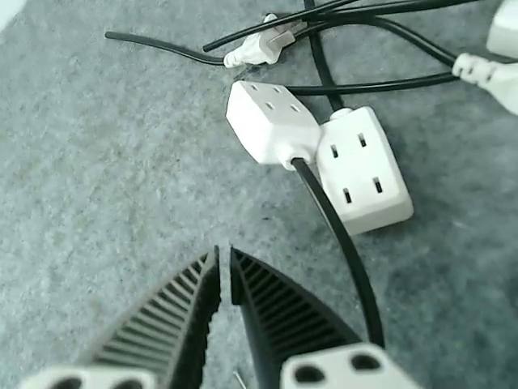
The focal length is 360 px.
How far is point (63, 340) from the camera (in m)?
0.221
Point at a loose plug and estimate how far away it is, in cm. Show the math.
Pixel: (259, 50)
Opposite edges: (253, 33), (263, 62)
Apparent span = √((263 − 253)² + (62 − 33)²) = 31 px
Actual span ≈ 1.6 cm
Depth = focal length × actual span ÷ apparent span = 360 × 1.6 ÷ 31 = 18.6 cm
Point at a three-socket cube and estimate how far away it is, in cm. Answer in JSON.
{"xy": [271, 121], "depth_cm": 15.2}
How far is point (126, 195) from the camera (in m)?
0.230
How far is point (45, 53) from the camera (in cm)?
32.4
